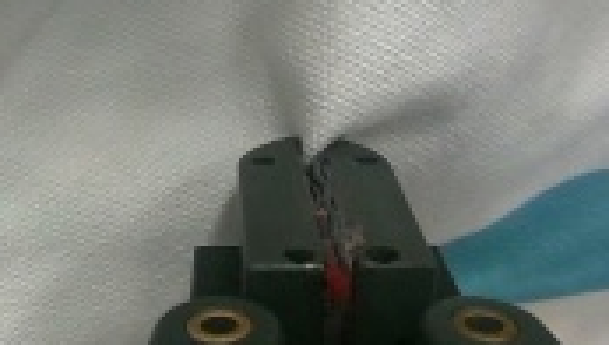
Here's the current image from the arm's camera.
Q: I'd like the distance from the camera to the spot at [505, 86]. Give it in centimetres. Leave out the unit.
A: 13.8
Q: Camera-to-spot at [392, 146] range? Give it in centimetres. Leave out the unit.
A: 13.5
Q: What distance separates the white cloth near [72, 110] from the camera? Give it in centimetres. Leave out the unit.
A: 11.9
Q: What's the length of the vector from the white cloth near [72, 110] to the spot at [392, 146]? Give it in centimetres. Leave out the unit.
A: 5.4
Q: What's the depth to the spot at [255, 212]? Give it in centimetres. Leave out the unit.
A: 9.3
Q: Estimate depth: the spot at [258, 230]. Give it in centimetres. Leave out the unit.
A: 9.0
